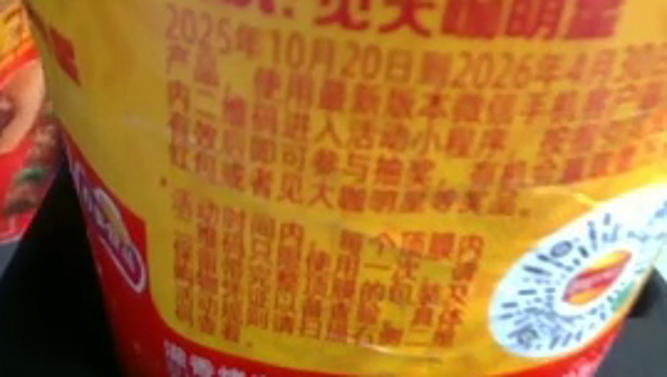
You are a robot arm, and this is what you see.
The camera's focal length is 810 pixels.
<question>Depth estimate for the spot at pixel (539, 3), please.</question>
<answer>Maybe 4.3 centimeters.</answer>
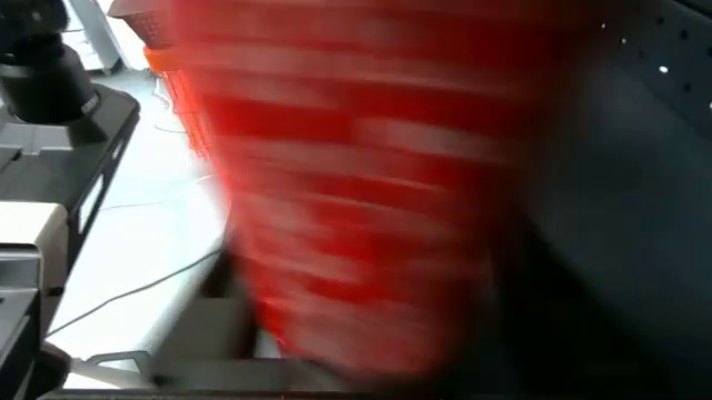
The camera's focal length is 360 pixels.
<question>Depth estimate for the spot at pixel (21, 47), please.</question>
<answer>Maybe 36.1 centimeters.</answer>
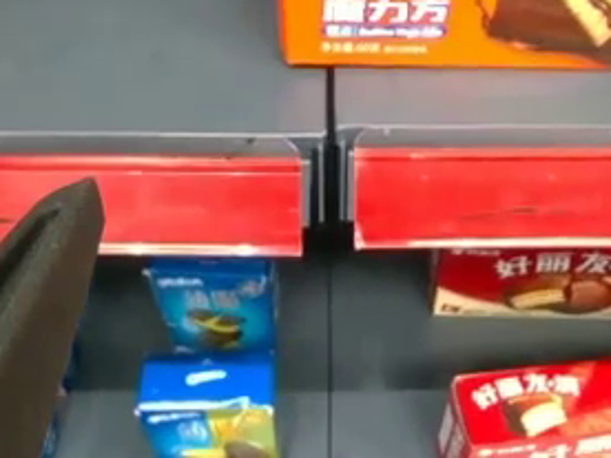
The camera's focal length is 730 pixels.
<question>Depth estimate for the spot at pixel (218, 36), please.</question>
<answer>Maybe 32.1 centimeters.</answer>
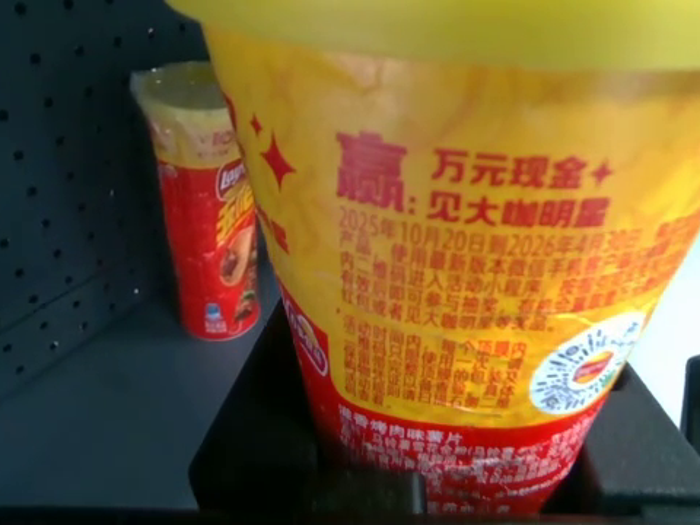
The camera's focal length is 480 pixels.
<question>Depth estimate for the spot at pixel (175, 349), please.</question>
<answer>Maybe 38.3 centimeters.</answer>
